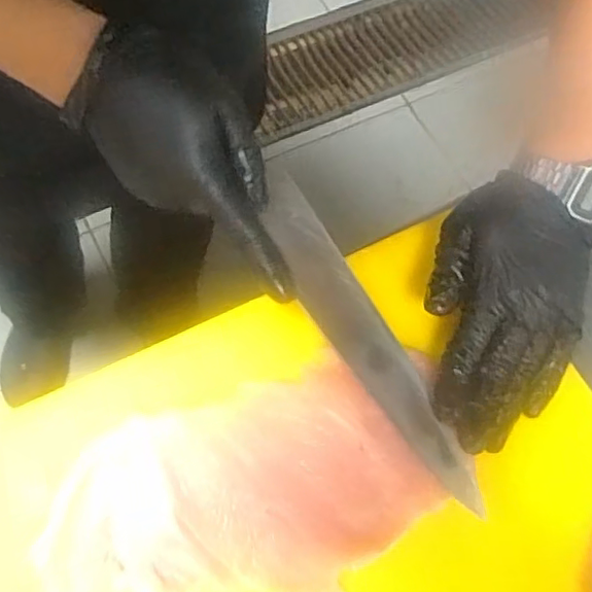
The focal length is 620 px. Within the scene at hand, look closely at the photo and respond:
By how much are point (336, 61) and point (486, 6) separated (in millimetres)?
405

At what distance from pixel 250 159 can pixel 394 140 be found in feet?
3.982

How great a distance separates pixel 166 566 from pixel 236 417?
0.275 feet

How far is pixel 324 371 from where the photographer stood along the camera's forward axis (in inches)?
14.13

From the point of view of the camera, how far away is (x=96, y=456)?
32.0 centimetres

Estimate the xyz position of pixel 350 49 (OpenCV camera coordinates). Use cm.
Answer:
(13.8, -61.9, 158.7)

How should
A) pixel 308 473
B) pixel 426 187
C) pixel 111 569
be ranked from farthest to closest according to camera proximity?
pixel 426 187 > pixel 308 473 > pixel 111 569

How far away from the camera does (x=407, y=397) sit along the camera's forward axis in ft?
1.172

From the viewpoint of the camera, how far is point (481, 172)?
145.6cm

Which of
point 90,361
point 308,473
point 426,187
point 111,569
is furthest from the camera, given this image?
point 426,187

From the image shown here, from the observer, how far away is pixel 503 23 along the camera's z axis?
1.573 m

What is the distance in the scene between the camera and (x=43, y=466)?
1.155m

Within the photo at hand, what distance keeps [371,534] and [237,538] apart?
0.070 meters

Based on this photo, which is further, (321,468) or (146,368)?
(146,368)

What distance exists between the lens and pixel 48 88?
0.356 metres

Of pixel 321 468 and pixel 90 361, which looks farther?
pixel 90 361

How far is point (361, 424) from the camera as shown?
0.348 metres

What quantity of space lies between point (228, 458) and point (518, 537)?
0.572 ft

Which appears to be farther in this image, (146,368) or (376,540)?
(146,368)

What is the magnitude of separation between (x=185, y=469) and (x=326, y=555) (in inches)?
3.39

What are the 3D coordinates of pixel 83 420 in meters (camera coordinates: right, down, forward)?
(-0.422, 0.249, 1.216)

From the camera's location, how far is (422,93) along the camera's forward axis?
1.533 metres

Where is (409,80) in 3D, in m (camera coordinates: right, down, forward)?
(0.284, -0.538, 1.575)
